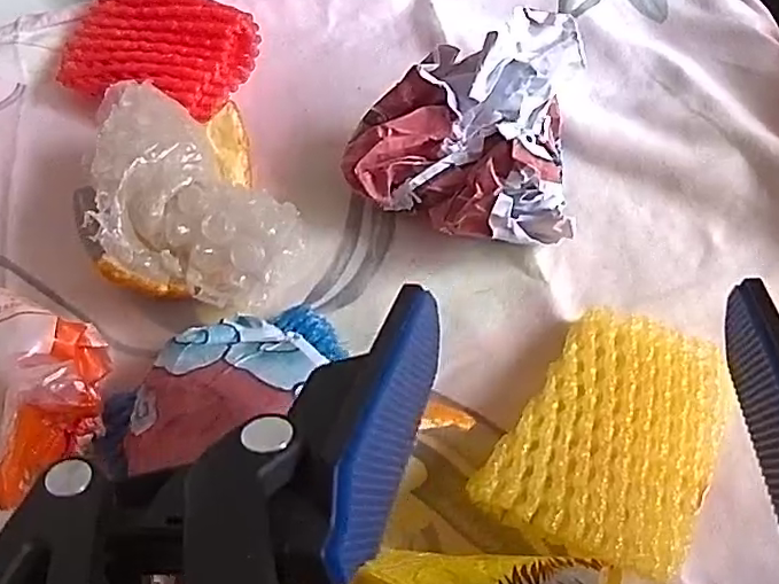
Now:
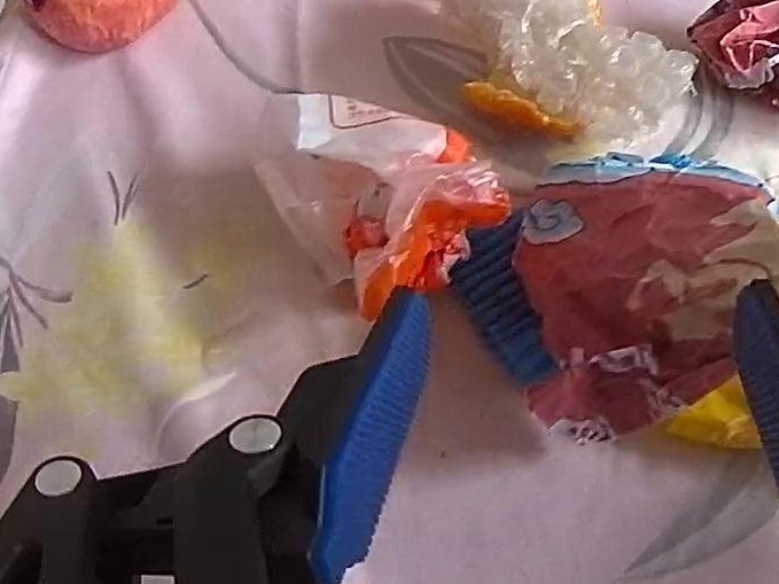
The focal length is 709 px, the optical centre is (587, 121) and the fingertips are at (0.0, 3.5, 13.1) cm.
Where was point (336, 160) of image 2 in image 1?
out of view
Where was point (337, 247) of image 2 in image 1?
[2, 430]
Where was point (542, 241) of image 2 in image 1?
[138, 431]
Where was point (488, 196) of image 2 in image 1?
[73, 398]
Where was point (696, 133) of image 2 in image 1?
[346, 270]
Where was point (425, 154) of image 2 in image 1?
[35, 353]
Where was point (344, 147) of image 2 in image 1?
out of view
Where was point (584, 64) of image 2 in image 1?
[185, 232]
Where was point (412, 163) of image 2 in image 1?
[22, 365]
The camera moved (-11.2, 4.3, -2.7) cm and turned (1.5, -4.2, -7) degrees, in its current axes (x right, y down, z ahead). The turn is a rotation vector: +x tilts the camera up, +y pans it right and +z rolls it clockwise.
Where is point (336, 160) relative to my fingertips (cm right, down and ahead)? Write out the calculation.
Match in image 1: out of view, so can't triangulate
Depth ≈ 17.8 cm
Right of the camera ≈ -6.6 cm
Down from the camera ≈ 1.0 cm
Offset = (right, down, depth) - fingertips = (-6.6, 1.0, 17.8) - (0.0, 3.5, 13.1) = (-6.6, -2.5, 4.7) cm
Between the fingers? no
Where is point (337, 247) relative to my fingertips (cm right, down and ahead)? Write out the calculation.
Match in image 1: (2, 430)
Lens distortion: too large to triangulate
Depth ≈ 18.5 cm
Right of the camera ≈ -6.9 cm
Down from the camera ≈ 3.5 cm
Offset = (right, down, depth) - fingertips = (-6.9, 3.5, 18.5) - (0.0, 3.5, 13.1) = (-6.9, 0.0, 5.4) cm
Between the fingers? no
